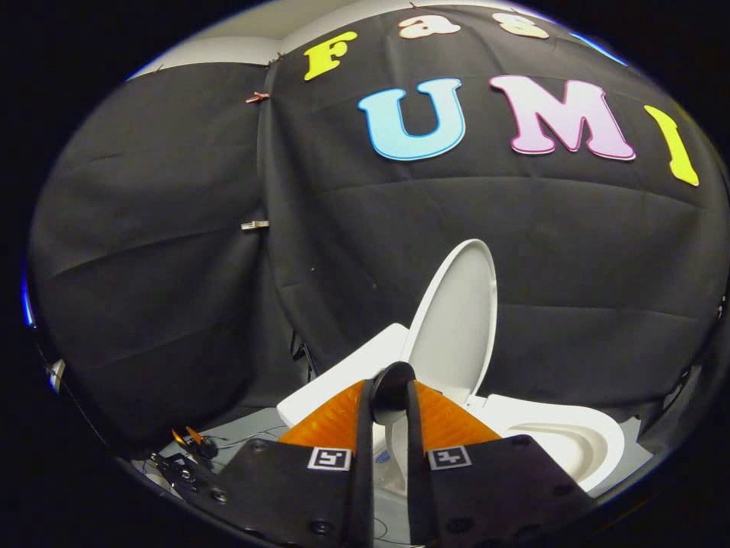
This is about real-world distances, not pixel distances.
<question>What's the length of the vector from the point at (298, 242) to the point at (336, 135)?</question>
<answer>Approximately 19.7 inches.</answer>
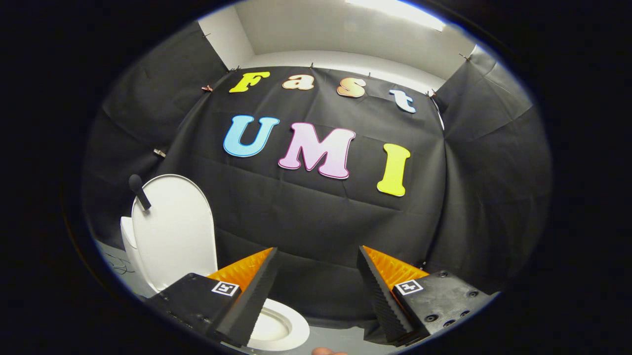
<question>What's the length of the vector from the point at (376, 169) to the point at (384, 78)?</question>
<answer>Approximately 44.8 inches.</answer>
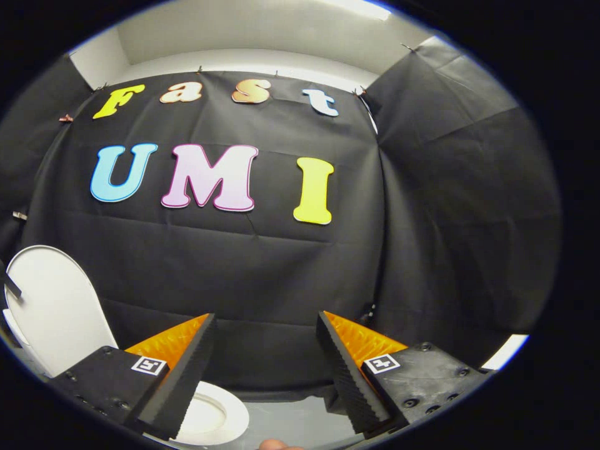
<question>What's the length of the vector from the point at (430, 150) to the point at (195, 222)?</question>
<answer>Approximately 41.5 inches.</answer>
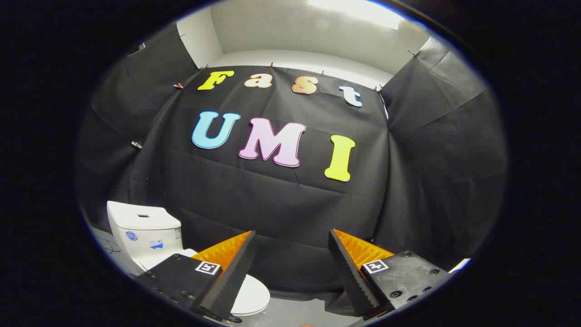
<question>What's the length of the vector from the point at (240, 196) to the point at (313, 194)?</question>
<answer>Approximately 15.6 inches.</answer>
